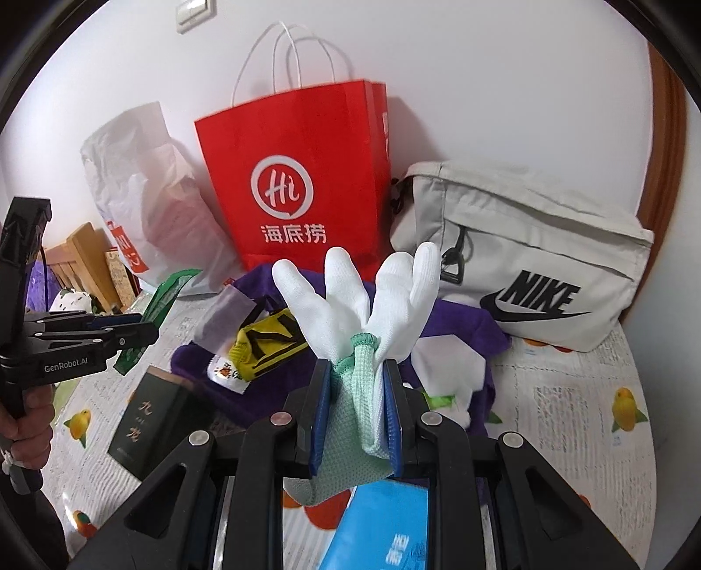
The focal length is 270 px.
what depth is pixel (x=544, y=268) at

23.0 cm

Pixel (x=310, y=138) is how far from the camera?

25.0 cm

is pixel (x=561, y=306) nearer to camera compared to pixel (x=188, y=198)
Answer yes or no.

Yes

